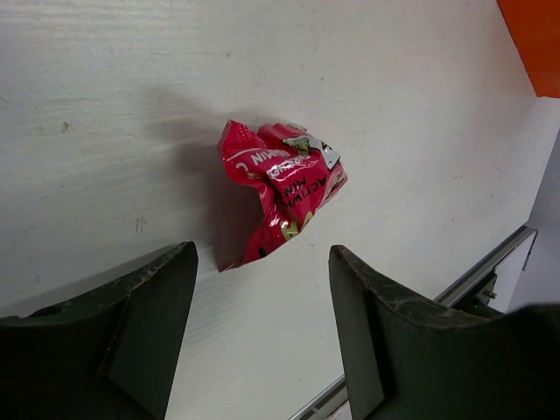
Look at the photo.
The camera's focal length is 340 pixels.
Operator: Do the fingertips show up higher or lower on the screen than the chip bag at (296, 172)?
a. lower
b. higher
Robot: a.
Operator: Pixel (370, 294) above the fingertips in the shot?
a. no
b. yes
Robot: a.
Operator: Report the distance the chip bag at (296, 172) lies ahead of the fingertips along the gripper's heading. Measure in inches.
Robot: 0.5 inches.
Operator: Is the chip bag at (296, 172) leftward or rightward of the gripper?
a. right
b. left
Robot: a.
